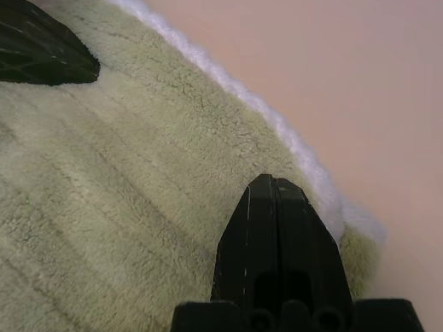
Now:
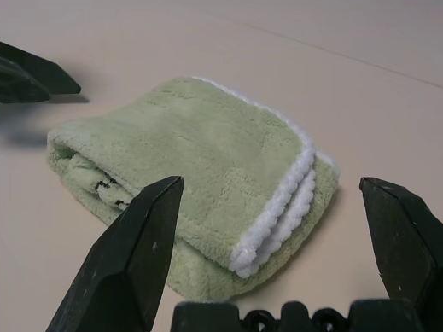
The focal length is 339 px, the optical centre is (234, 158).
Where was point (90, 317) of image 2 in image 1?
on the gripper
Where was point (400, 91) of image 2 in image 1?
out of view
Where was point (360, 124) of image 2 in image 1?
[431, 57]
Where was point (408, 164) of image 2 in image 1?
out of view
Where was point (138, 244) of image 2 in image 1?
on the gripper
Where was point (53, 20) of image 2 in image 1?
out of view
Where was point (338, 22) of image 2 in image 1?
out of view
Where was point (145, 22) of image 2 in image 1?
out of view
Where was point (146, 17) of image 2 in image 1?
out of view
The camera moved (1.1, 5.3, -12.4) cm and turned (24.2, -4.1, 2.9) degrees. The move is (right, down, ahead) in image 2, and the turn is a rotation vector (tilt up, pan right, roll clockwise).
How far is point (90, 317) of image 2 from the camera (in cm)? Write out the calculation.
Same point in image 1: it moves with the camera, so can't triangulate
Depth ≈ 6.8 cm
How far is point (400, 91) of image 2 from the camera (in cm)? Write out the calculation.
Same point in image 1: out of view, so can't triangulate
Depth ≈ 38.9 cm
